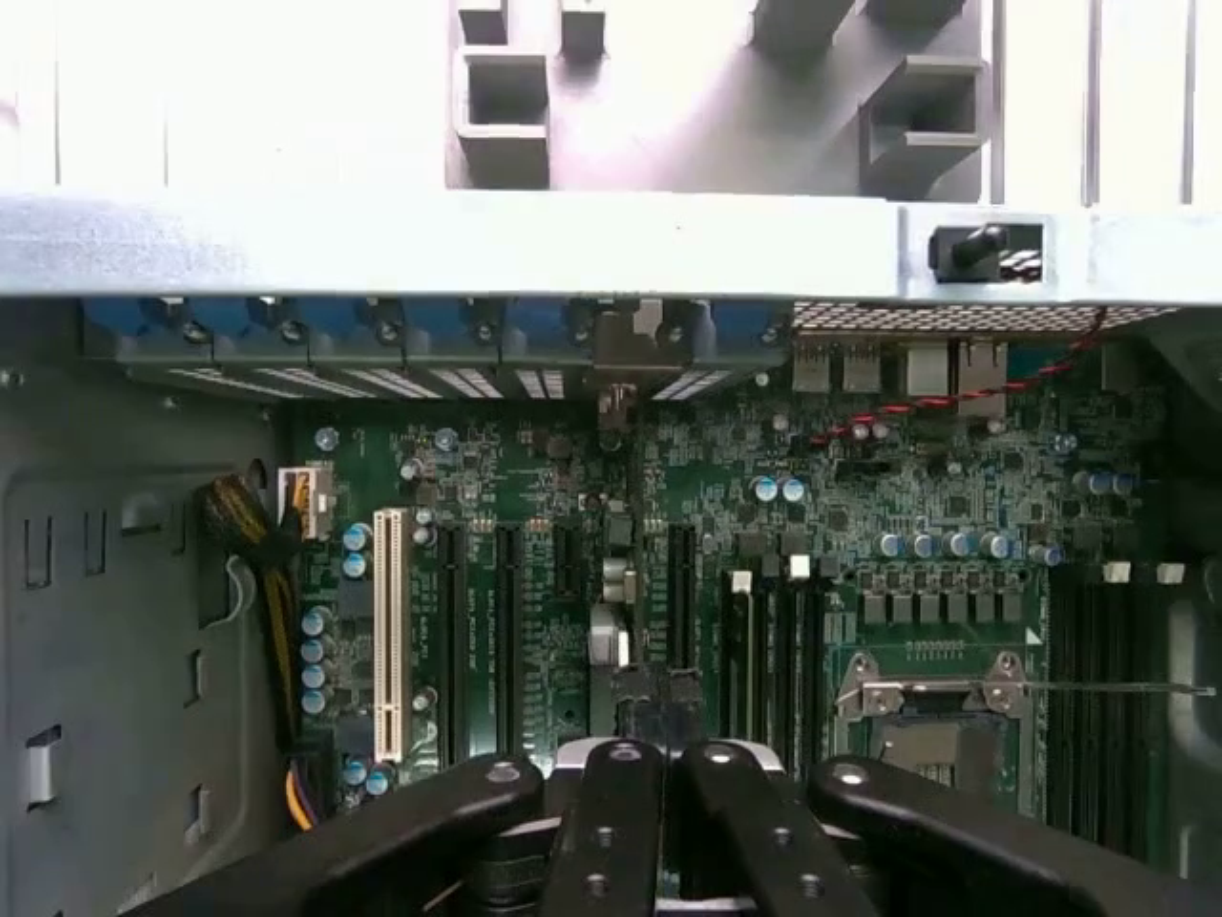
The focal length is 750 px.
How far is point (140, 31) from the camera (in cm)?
27.7
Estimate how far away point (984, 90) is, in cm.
25.3
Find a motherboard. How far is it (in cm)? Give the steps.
Pixel: (850, 591)
Edge pixels: (301, 612), (1082, 588)
Apparent size = sqrt((1082 - 301)^2 + (612 - 588)^2) = 781 px
True size: about 28.5 cm
Distance = focal length * true size / apparent size = 750 * 28.5 / 781 = 27.4 cm
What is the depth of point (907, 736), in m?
0.28
